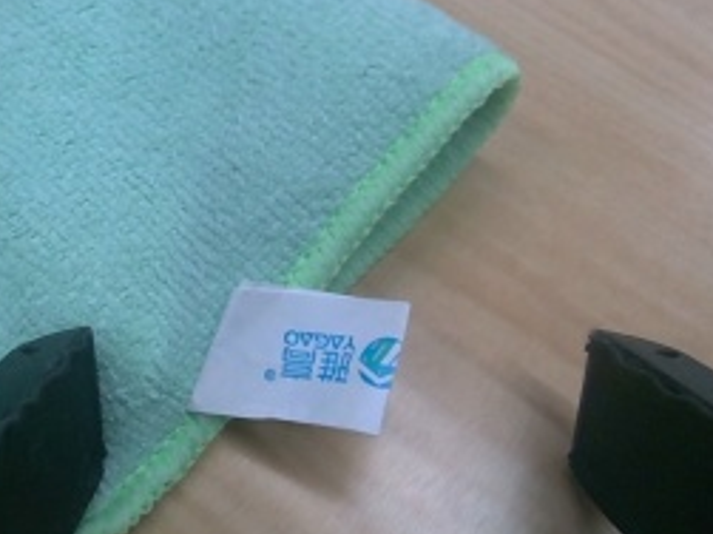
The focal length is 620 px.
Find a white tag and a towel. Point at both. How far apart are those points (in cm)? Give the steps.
White tag: pixel (305, 345), depth ≈ 8.8 cm
Towel: pixel (66, 154), depth ≈ 10.2 cm
Gap in the image plane ≈ 5.0 cm
Depth gap = 10.2 - 8.8 = 1.4 cm
Distance = sqrt(gap in the image plane^2 + depth gap^2) = sqrt(5.0^2 + 1.4^2) = 5.2 cm
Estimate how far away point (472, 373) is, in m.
0.11
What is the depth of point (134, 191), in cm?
9.9
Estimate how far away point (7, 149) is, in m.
0.10
